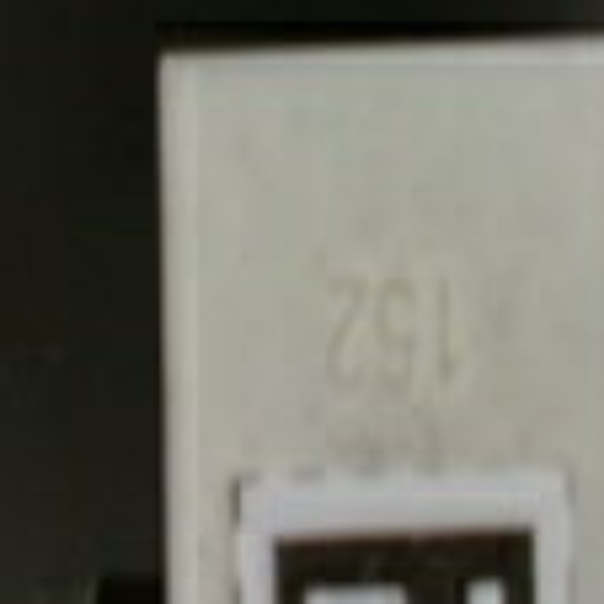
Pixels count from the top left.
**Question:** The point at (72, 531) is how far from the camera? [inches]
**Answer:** Its depth is about 4.5 inches.

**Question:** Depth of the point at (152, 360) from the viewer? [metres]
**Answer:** I'd estimate 0.111 metres.

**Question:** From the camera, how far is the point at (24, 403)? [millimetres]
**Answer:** Its depth is about 111 millimetres.

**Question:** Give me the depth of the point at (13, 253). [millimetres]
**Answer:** 108 millimetres, roughly.

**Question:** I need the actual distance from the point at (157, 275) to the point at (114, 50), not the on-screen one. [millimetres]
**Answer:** I get 17 millimetres.

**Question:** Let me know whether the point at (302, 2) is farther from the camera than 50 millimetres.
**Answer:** yep

